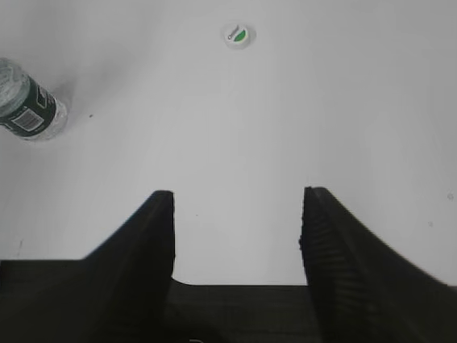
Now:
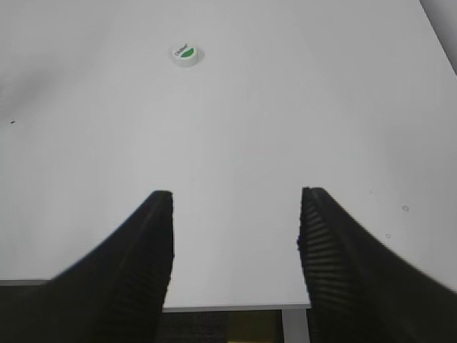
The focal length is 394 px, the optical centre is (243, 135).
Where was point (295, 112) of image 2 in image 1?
[345, 98]
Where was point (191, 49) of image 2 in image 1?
[243, 31]
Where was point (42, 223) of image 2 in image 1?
[127, 210]
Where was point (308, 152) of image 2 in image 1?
[356, 142]
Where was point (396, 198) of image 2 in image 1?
[440, 189]
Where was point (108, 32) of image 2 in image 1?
[163, 14]
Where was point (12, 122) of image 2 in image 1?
[90, 116]
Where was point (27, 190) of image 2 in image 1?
[112, 180]
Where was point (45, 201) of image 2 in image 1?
[127, 190]
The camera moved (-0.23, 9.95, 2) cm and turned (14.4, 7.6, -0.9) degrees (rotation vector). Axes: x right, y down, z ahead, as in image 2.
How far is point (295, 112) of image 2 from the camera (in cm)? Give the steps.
In image 1: (345, 98)
Lens distortion: small
Corrected for the turn = (345, 98) rotated by (-14.4, -7.6, 0.9) degrees = (291, 199)
Shift in y = 199 - 112 = 87 px
Pixels from centre = 199 - 135 = 64 px
Depth = (focal length * move down - pixels from centre * move ahead) / shift = (394 * 9.95 - 64 * 2) / 87 = (3920.3 - 128) / 87 = 3792.3 / 87 = 43.6 cm
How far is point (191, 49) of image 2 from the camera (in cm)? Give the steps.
In image 1: (243, 31)
Lens distortion: small
Corrected for the turn = (243, 31) rotated by (-14.4, -7.6, 0.9) degrees = (192, 132)
Shift in y = 132 - 49 = 83 px
Pixels from centre = 132 - 135 = -3 px
Depth = (focal length * move down - pixels from centre * move ahead) / shift = (394 * 9.95 - (-3) * 2) / 83 = (3920.3 - (-6)) / 83 = 3926.3 / 83 = 47.3 cm
